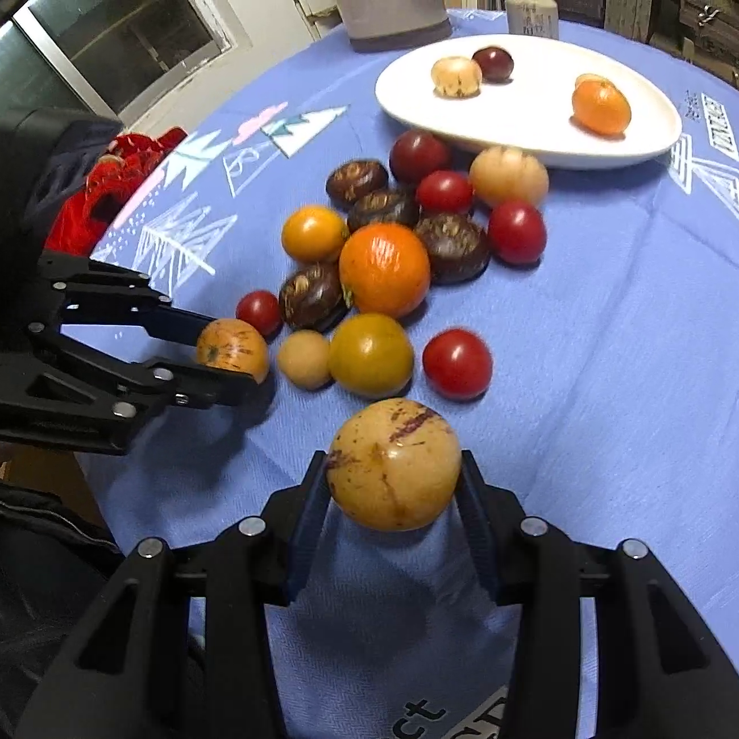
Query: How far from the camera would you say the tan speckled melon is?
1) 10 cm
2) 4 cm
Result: 1)
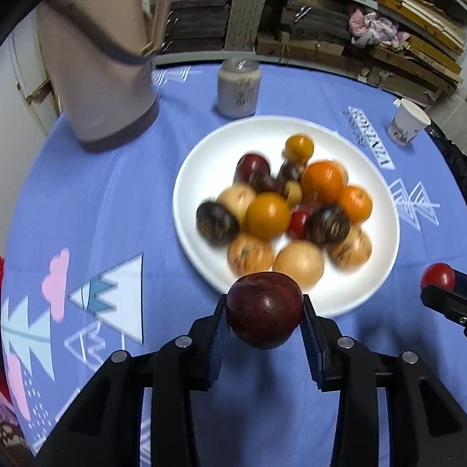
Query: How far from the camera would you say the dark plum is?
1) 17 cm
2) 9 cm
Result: 2)
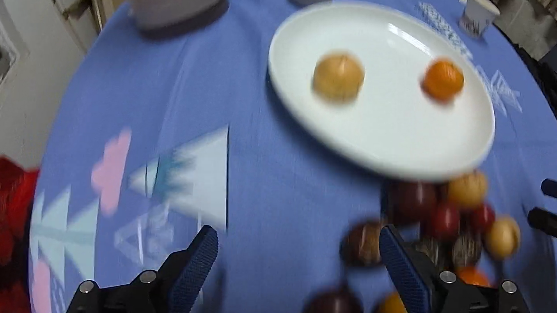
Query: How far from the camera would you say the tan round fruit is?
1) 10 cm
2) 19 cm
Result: 2)
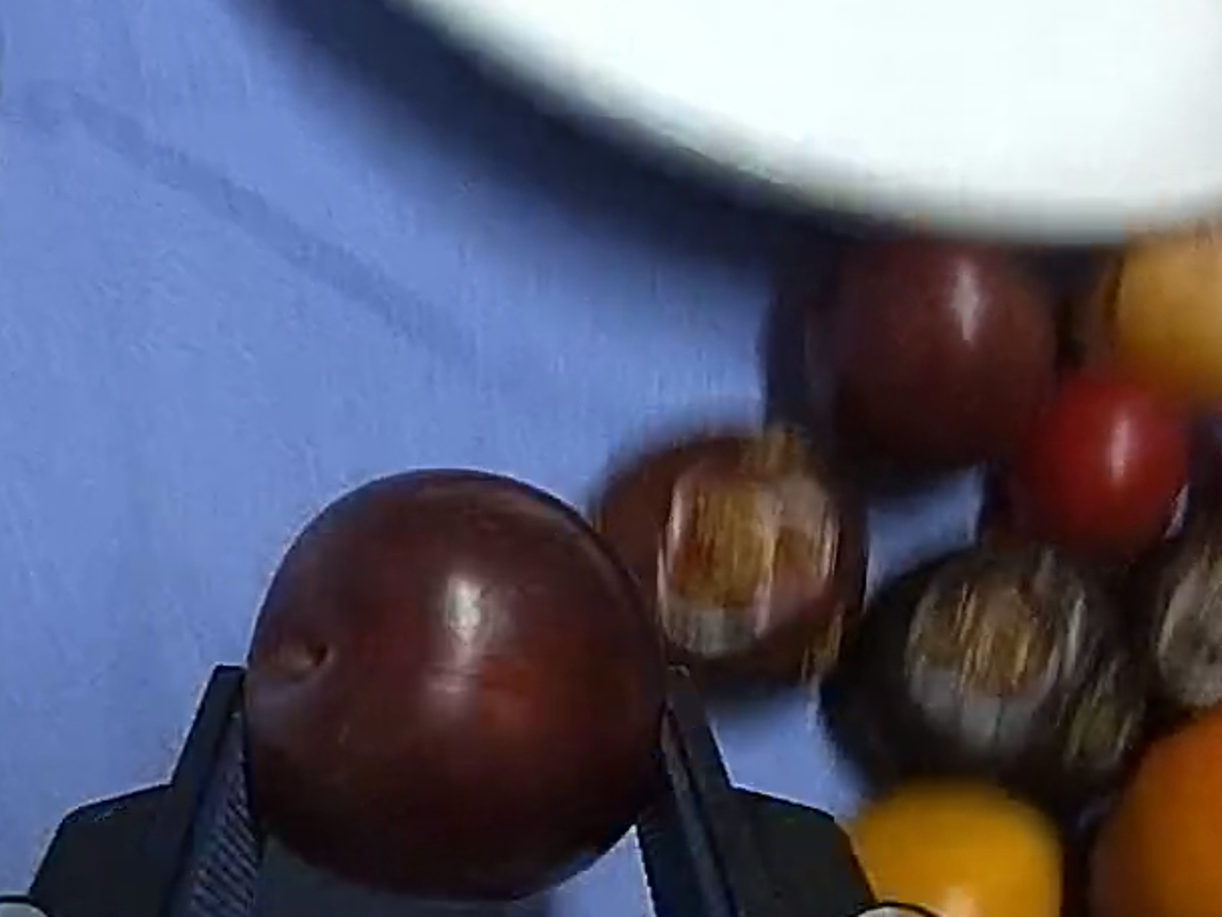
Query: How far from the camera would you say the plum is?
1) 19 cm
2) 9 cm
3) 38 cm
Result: 2)
